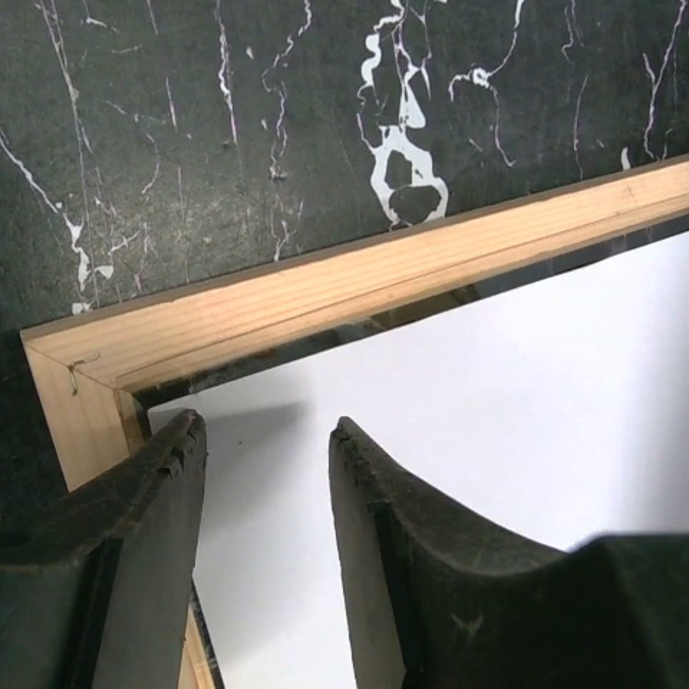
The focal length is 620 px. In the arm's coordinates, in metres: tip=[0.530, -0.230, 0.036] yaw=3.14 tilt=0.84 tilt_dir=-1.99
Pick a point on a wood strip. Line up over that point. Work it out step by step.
Wood strip: at (148, 340)
Spot straight below the gripper: (257, 420)
Error right in the picture ~ -0.028 m
Error up in the picture ~ 0.022 m
Picture right, in the arm's axes = (cos(yaw), sin(yaw)) = (cos(3.14), sin(3.14)) = (-1.000, 0.002)
Picture up, in the arm's axes = (-sin(yaw), cos(yaw)) = (-0.002, -1.000)
Move = error right * picture right + error up * picture up = -0.028 * (-1.000, 0.002) + 0.022 * (-0.002, -1.000) = (0.028, -0.022) m
New position = tip + move = (0.530, -0.230) + (0.028, -0.022) = (0.558, -0.252) m
Length of the move = sqrt(0.028**2 + (-0.022)**2) = 0.036 m
Lined up before the move (within 0.02 m)? 0.036 >= 0.02, so no
